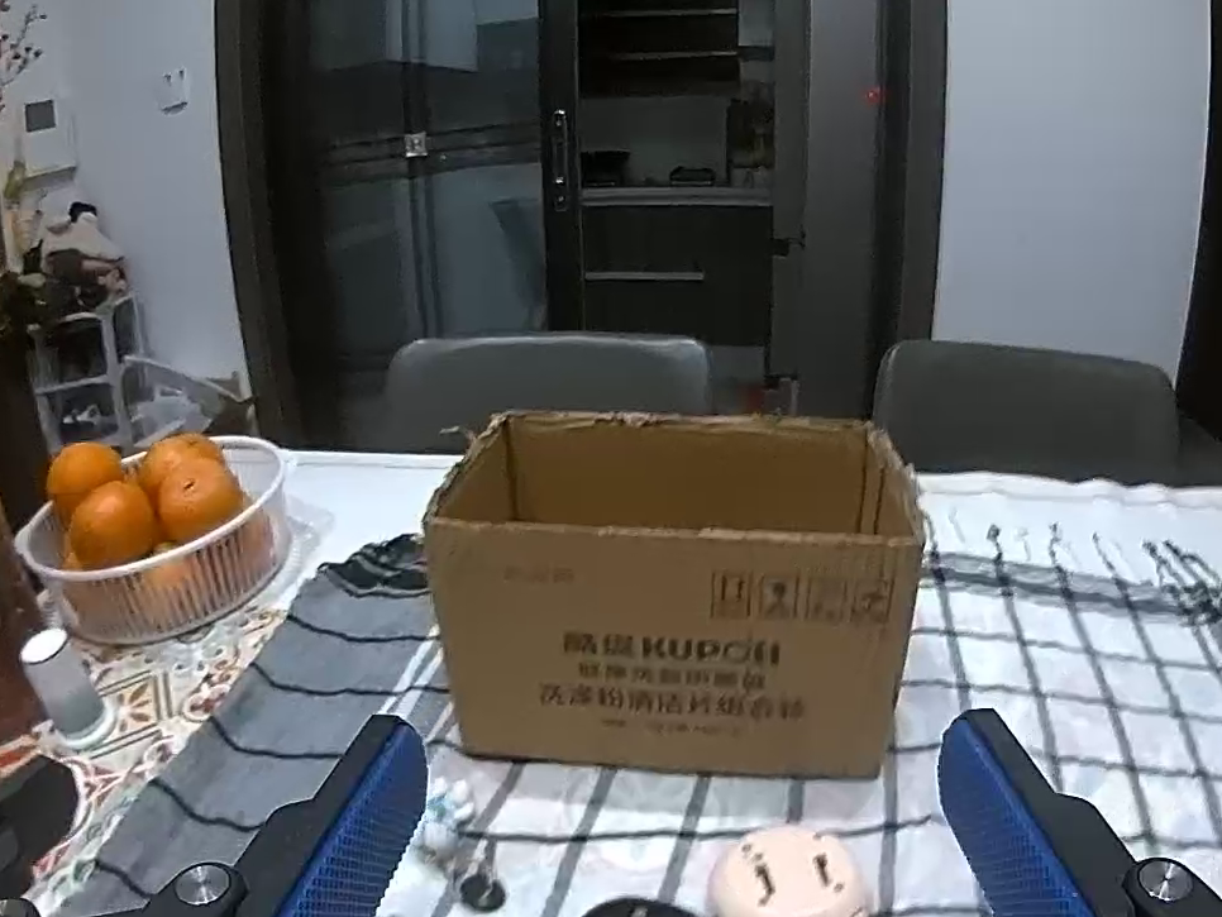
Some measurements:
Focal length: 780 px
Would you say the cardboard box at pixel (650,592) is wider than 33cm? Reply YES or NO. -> NO.
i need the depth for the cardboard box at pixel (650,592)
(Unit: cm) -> 34.8
